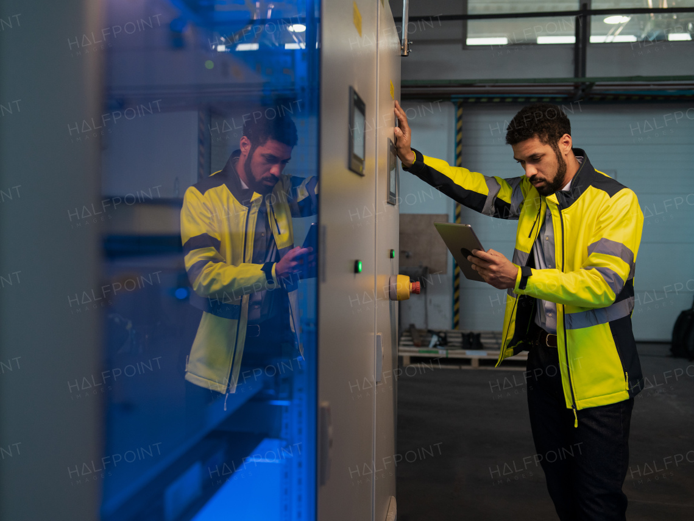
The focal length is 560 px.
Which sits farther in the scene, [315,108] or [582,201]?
[582,201]

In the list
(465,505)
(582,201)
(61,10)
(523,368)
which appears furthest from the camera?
(523,368)

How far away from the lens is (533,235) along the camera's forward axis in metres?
2.14

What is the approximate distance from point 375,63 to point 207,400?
1113 millimetres

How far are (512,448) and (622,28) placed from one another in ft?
19.1

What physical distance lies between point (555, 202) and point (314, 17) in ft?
4.17

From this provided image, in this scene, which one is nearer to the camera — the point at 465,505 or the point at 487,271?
the point at 487,271

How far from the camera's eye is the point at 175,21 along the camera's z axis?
1.01m

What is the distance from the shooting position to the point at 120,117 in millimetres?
901

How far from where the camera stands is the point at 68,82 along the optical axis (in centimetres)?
81

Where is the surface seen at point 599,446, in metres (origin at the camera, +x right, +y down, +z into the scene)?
(0.85, 0.63, 1.90)

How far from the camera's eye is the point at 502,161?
293 inches

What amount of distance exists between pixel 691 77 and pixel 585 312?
587cm

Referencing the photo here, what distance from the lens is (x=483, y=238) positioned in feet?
24.4

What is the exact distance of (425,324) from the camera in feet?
24.3

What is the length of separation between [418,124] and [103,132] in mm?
6839

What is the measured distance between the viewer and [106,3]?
84 cm

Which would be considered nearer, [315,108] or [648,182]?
[315,108]

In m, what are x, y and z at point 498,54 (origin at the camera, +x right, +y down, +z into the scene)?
(1.97, -2.67, 7.30)

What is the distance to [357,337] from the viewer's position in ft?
4.80

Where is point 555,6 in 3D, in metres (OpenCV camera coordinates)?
(2.69, -3.26, 7.23)

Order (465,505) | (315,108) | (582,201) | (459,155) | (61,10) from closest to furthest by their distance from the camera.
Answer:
1. (61,10)
2. (315,108)
3. (582,201)
4. (465,505)
5. (459,155)

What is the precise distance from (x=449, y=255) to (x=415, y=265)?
534 millimetres
